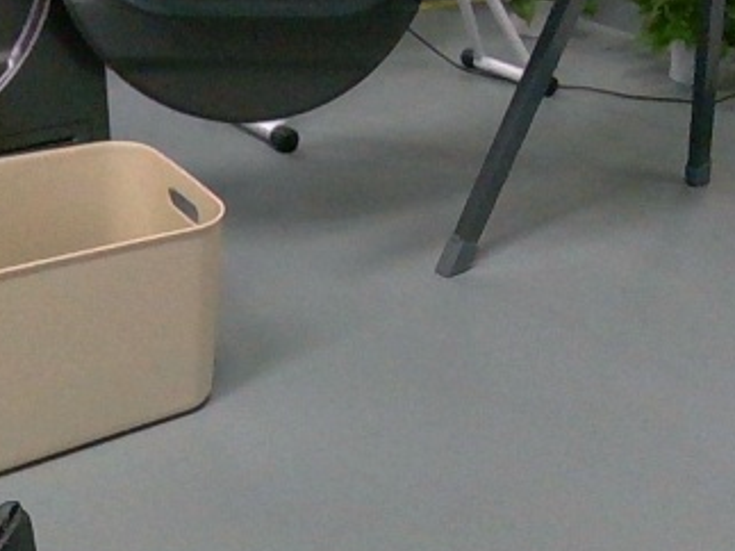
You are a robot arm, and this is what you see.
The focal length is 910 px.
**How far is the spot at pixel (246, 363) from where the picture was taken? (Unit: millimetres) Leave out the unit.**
1125

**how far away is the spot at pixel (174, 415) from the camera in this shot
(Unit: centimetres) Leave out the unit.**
97.4

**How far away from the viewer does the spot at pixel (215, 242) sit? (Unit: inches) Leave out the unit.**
35.9

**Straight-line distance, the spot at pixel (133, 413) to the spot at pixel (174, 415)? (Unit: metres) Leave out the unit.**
0.055

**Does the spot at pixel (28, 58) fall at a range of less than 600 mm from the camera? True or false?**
False.

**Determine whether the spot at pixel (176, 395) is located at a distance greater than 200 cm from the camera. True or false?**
False.

